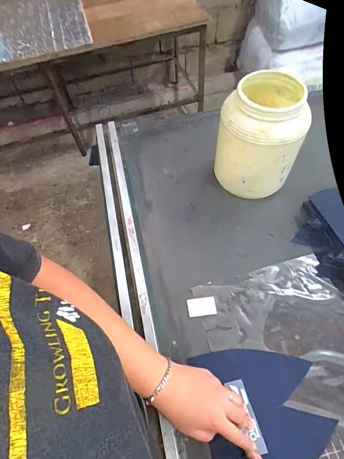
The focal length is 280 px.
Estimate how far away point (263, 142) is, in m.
0.480
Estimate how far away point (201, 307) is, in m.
0.504
